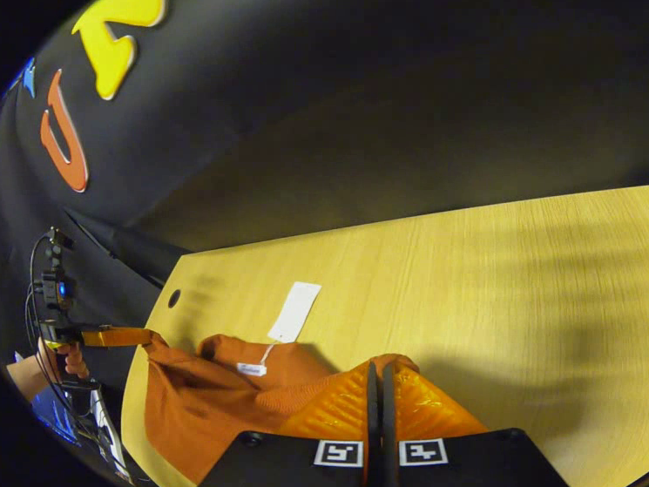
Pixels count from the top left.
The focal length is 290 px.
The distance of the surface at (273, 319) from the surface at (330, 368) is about 12.4 centimeters.
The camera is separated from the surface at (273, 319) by 35.5 centimeters.
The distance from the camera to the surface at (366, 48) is 12.8 centimeters.
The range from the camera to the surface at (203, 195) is 33.0 centimeters.
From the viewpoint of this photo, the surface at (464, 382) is 17.6 centimeters away.
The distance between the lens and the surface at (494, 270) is 22.4 centimeters.
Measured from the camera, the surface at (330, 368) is 25.8 centimeters away.
